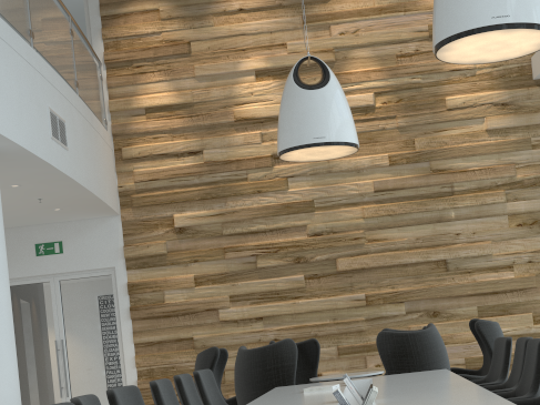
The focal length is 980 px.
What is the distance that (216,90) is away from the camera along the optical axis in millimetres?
13868

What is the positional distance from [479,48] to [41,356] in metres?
8.83

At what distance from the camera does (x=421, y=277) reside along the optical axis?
13.2 m

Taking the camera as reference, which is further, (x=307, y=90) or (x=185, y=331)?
(x=185, y=331)

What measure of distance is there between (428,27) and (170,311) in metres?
5.23

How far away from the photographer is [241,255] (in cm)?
1351

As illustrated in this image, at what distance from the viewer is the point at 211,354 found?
33.5 ft

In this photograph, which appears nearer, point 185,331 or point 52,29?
point 52,29

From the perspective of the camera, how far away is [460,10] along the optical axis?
688 cm

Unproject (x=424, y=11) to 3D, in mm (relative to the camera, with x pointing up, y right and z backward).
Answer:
(2582, 2104, -13582)

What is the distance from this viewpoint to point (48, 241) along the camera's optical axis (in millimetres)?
13966

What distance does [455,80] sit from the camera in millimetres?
13447

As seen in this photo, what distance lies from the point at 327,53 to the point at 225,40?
1428 millimetres

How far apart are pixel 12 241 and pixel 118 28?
3.28 meters

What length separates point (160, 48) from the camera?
46.0ft

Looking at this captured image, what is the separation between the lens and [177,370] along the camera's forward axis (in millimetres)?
13483

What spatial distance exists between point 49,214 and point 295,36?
4092 mm

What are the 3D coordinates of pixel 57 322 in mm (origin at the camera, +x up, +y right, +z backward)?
(-1674, -2944, -13898)

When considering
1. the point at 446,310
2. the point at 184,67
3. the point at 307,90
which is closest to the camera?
the point at 307,90

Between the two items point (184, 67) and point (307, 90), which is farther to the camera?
point (184, 67)

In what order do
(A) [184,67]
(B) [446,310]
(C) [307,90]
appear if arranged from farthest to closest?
(A) [184,67]
(B) [446,310]
(C) [307,90]

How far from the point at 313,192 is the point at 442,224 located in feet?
5.97

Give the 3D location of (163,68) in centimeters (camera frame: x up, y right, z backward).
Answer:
(182, -144, -1402)
